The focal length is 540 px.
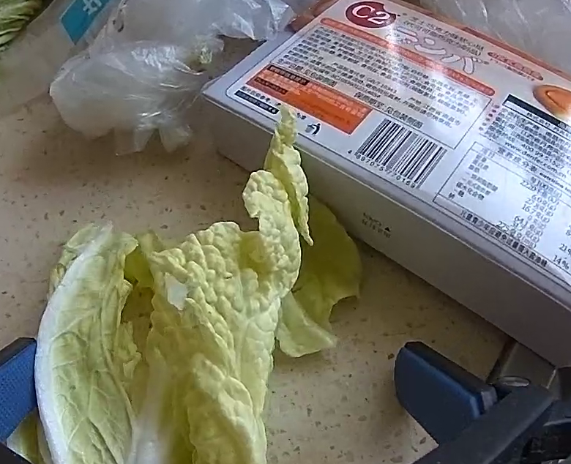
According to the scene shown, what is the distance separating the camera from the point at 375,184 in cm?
14.8

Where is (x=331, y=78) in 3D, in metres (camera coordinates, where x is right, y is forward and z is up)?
(0.016, 0.171, 0.049)

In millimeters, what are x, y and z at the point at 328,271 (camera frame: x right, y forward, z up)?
(13, 164, -12)

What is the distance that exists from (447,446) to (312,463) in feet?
0.244

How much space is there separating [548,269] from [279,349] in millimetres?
78

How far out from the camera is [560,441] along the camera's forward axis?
7.9cm

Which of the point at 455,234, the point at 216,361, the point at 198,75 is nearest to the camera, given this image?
the point at 216,361

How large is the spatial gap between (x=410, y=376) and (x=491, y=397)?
0.032 meters

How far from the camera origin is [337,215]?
0.169 m

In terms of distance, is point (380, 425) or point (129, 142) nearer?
point (380, 425)

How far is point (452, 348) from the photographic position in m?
0.154

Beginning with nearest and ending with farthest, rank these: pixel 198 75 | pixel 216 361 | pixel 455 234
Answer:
pixel 216 361, pixel 455 234, pixel 198 75

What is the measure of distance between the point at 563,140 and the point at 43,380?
0.519 feet

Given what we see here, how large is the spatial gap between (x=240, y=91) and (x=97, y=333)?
0.295 ft

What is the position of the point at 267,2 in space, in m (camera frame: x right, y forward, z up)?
(-0.005, 0.174, 0.078)

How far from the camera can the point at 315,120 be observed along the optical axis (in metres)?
0.161

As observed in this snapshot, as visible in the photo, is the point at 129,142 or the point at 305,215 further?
the point at 129,142

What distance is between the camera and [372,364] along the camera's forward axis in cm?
15.2

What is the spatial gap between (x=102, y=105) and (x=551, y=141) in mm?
145

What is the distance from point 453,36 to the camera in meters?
0.183

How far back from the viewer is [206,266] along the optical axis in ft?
0.402

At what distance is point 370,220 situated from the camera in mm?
159

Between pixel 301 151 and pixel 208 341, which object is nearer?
pixel 208 341
